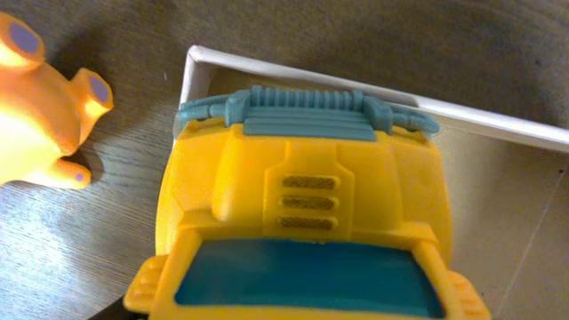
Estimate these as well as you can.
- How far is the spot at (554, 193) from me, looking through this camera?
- about 167 millimetres
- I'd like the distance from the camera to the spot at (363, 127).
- about 83 millimetres
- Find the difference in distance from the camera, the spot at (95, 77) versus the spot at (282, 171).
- about 94 millimetres
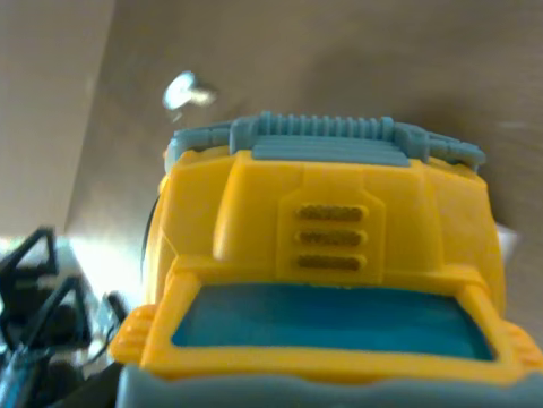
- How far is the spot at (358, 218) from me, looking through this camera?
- about 66 millimetres
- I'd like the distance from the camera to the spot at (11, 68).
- about 820 millimetres
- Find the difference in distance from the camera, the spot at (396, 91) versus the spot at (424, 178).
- about 248 millimetres
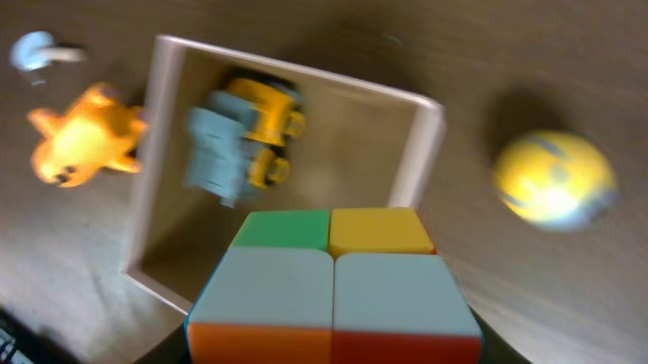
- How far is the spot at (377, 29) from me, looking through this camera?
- about 274 millimetres
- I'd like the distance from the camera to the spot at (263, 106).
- about 258 millimetres
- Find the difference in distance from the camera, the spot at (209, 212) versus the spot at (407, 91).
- about 60 millimetres
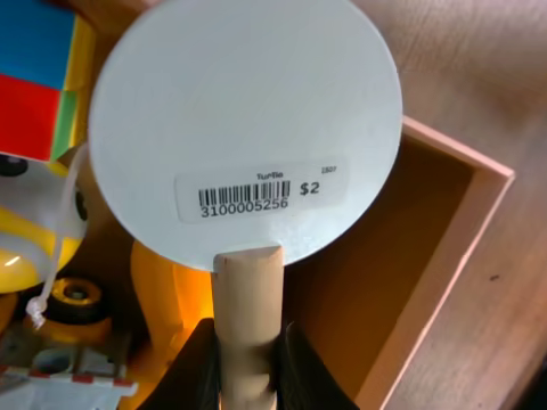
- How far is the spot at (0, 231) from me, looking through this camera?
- about 118 millimetres
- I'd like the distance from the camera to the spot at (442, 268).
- about 121 millimetres
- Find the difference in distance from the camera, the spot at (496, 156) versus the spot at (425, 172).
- about 103 millimetres
